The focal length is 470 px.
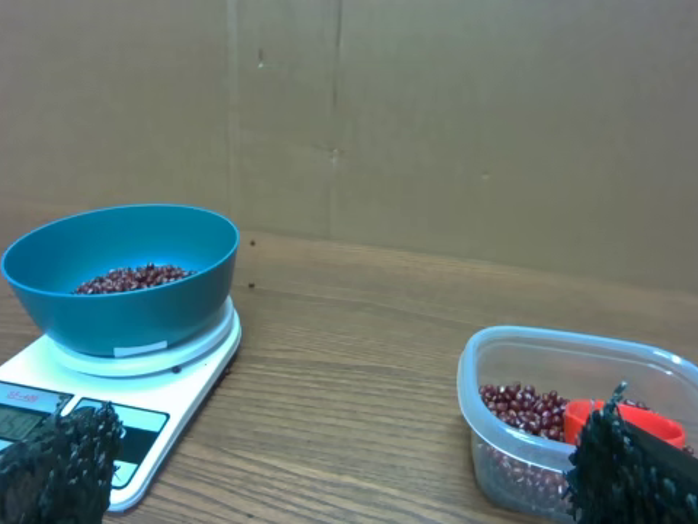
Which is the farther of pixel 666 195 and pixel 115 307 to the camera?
pixel 666 195

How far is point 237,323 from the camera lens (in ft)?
1.36

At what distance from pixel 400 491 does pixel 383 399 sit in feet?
0.27

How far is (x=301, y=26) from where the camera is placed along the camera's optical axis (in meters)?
0.55

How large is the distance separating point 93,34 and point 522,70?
0.54 meters

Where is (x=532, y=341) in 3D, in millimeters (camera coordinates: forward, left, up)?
(332, -130, -56)

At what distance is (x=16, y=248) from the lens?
0.35 meters

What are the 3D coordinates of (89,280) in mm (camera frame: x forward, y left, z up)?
(415, 229, -16)

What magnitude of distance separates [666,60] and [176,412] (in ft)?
1.87

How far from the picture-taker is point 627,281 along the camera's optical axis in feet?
1.90

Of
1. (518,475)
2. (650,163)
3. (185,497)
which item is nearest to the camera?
(518,475)

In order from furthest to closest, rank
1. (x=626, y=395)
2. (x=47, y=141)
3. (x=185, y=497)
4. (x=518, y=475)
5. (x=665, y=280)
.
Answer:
(x=47, y=141) > (x=665, y=280) > (x=626, y=395) > (x=185, y=497) > (x=518, y=475)

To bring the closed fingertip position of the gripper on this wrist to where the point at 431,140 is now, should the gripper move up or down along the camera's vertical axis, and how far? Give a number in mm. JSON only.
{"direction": "up", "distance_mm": 181}

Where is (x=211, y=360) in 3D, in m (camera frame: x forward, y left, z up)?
(0.367, 0.107, -0.076)

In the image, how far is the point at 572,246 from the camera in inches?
22.84

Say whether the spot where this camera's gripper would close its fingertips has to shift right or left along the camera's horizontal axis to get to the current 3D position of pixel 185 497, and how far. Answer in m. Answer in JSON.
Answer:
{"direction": "left", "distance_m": 0.099}

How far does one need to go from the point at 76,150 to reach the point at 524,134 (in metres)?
0.62

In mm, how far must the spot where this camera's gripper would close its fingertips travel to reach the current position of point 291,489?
229

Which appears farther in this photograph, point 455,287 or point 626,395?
point 455,287

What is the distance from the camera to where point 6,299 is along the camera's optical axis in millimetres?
472

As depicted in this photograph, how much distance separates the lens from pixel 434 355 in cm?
42.6

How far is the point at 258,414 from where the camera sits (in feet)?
1.15

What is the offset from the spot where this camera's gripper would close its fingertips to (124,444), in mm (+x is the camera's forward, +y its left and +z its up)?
(200, 141, -80)

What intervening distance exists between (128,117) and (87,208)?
0.540 feet

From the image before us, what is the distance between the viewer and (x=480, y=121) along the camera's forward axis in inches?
21.57

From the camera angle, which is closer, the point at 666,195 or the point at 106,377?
the point at 106,377

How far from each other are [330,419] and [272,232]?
14.40 inches
